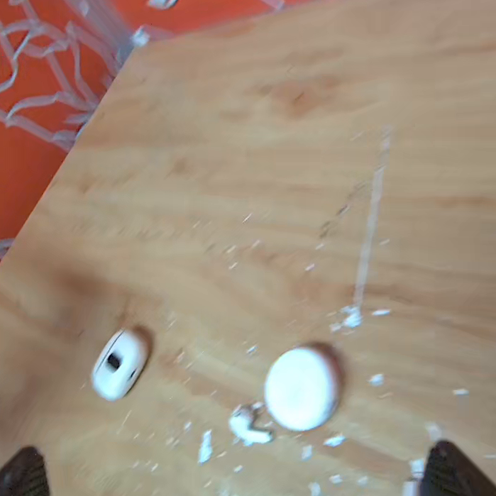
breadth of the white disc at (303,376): 2.0 inches
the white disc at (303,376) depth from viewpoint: 12.3 inches
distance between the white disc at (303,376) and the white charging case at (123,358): 7.3 inches
